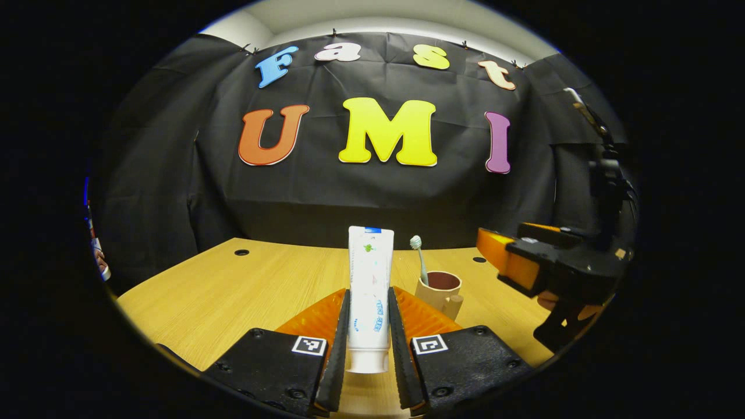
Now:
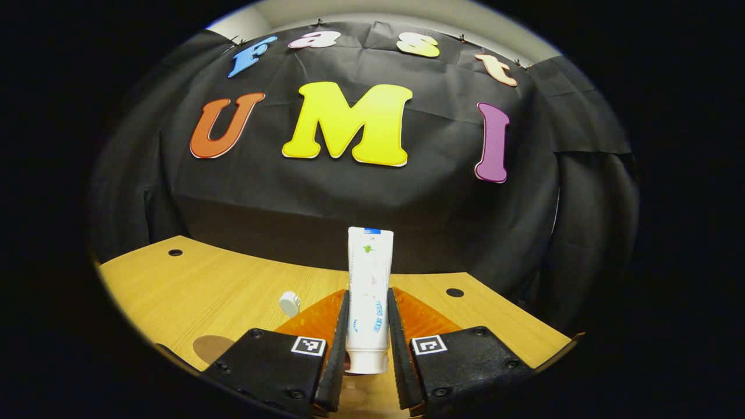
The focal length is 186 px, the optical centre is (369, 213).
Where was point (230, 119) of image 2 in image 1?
[279, 129]
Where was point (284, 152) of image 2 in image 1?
[341, 158]
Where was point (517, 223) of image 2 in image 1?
[521, 205]
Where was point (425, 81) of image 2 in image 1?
[441, 93]
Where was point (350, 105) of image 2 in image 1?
[389, 118]
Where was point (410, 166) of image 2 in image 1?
[439, 165]
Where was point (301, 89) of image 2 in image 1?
[345, 104]
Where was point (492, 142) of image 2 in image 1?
[497, 143]
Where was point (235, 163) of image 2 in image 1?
[294, 168]
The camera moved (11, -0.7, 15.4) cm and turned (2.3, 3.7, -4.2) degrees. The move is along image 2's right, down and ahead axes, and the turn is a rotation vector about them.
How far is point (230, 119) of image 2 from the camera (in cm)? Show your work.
Same point in image 1: (279, 129)
Lens distortion: too large to triangulate
Estimated depth ≈ 39.6 cm
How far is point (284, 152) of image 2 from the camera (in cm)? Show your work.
Same point in image 1: (341, 158)
Lens distortion: too large to triangulate
Estimated depth ≈ 43.7 cm
